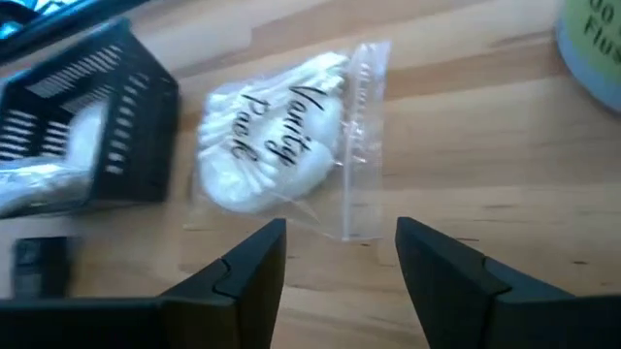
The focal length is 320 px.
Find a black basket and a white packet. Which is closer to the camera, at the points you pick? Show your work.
Black basket: at (126, 178), depth ≈ 17.0 cm
White packet: at (287, 166), depth ≈ 13.4 cm
Depths: 13.4 < 17.0
Closer to the camera: white packet
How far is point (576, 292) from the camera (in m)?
0.097
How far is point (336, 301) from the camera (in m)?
0.132
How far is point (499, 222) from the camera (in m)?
0.112
